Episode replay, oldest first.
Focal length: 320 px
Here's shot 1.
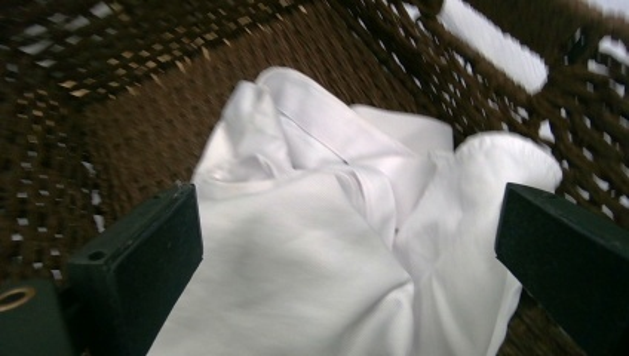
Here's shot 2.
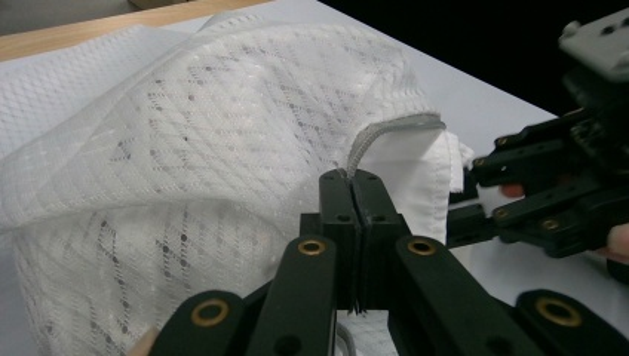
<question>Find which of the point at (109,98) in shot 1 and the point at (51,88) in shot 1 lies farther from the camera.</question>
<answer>The point at (109,98) in shot 1</answer>
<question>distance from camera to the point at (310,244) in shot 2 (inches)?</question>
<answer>Approximately 2.9 inches</answer>
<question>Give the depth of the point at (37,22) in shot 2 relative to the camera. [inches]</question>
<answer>Approximately 54.0 inches</answer>
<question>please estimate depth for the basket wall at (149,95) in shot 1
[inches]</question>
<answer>Approximately 10.8 inches</answer>
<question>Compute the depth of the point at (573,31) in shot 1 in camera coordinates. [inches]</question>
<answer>Approximately 5.5 inches</answer>
